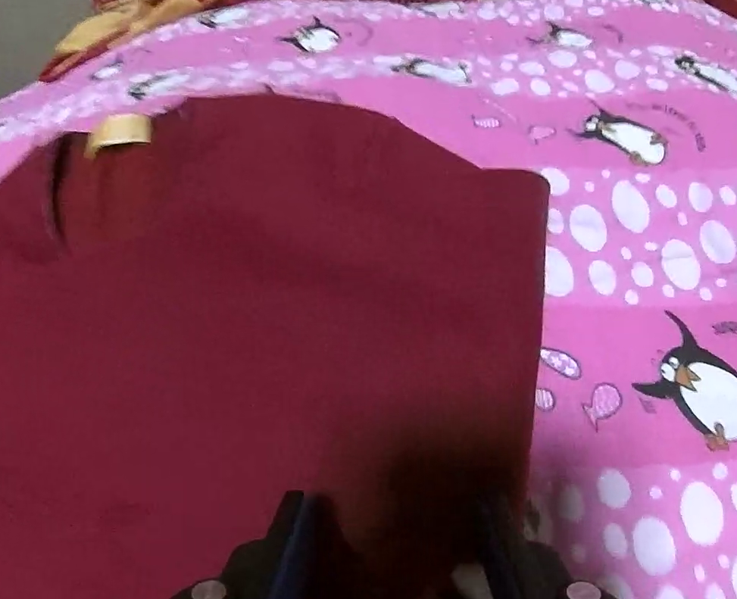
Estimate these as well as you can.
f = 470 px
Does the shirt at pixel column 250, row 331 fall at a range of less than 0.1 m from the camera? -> No
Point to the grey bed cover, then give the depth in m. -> I can't spot any grey bed cover.
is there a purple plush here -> No
